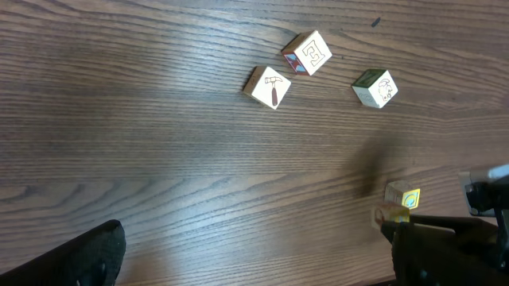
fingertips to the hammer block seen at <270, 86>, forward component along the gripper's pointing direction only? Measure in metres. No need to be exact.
About 0.17 m.

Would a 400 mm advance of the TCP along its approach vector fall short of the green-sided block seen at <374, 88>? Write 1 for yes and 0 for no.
0

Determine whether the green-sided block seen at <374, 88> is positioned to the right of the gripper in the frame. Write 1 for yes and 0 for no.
1

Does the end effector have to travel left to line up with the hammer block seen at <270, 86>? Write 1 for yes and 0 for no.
0

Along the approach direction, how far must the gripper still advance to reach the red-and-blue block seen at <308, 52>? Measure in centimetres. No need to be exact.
I'd say 18 cm.

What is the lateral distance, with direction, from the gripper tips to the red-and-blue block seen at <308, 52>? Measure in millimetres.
Estimate: 50 mm right.

